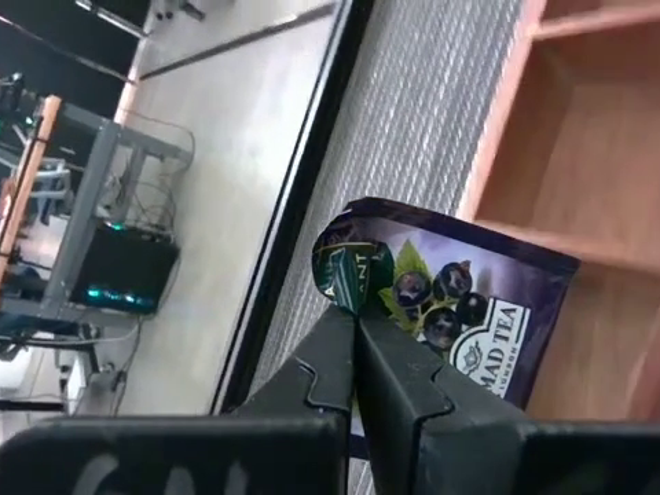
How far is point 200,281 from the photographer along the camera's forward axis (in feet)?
7.402

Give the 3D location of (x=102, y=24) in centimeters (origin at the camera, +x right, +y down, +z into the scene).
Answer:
(-187.6, -184.0, 361.2)

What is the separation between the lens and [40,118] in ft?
7.445

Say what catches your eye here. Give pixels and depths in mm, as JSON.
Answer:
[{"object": "dark tea sachet", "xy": [483, 316], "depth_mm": 110}]

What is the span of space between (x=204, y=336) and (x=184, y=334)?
0.671ft

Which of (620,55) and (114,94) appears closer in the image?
(620,55)

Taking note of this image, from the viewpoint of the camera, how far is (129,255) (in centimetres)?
240.2

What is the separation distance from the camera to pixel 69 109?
7.807 feet

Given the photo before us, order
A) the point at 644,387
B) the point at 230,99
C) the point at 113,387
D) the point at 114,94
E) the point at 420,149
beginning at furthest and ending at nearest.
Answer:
1. the point at 114,94
2. the point at 113,387
3. the point at 230,99
4. the point at 420,149
5. the point at 644,387

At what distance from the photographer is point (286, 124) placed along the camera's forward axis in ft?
6.589

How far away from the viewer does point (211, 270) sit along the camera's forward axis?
219.6 centimetres

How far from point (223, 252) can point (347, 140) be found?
1908 mm

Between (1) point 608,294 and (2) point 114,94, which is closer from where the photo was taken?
(1) point 608,294

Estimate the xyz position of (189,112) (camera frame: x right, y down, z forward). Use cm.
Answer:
(-95.5, -91.6, 299.5)

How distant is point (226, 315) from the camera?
6.512ft

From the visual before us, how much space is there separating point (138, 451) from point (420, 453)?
0.132 ft

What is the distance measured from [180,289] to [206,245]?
0.311m

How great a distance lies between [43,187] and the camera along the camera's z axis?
3072mm
